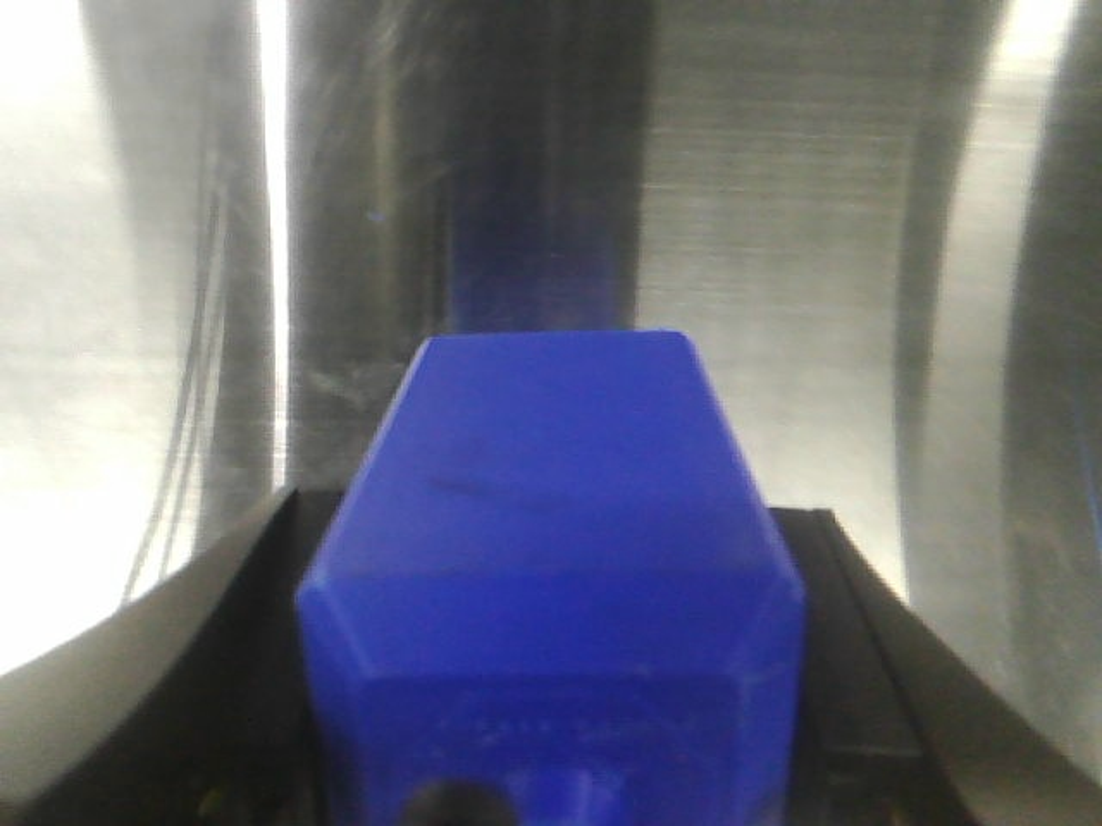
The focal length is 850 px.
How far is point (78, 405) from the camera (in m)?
0.19
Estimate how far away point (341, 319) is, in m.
0.18
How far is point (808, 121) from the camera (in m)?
0.18
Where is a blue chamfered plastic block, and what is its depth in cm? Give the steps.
Location: (553, 594)
Endpoints: (305, 579), (798, 579)
Apparent size = 798 - 305 = 493 px
Real size ≈ 4.2 cm
Depth = focal length * real size / apparent size = 850 * 4.2 / 493 = 7.2 cm
